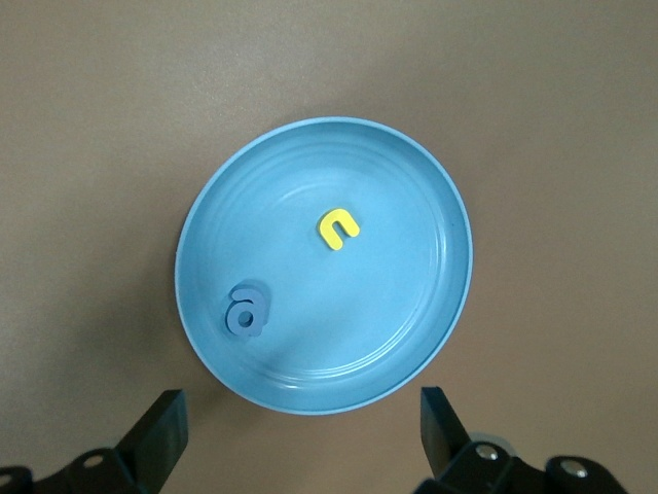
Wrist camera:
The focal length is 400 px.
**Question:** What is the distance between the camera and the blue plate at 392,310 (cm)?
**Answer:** ~29.1 cm

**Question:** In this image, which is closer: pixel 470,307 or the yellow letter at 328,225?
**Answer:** The yellow letter at 328,225

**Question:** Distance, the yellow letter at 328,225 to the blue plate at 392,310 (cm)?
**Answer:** ~8.3 cm

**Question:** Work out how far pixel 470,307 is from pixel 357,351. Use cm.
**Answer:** ~10.0 cm

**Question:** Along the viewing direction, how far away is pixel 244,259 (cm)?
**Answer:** ~25.6 cm

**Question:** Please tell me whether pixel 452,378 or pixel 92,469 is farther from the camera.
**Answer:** Pixel 452,378

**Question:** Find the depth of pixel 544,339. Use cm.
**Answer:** ~34.7 cm

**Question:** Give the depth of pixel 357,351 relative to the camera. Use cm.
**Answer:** ~29.0 cm

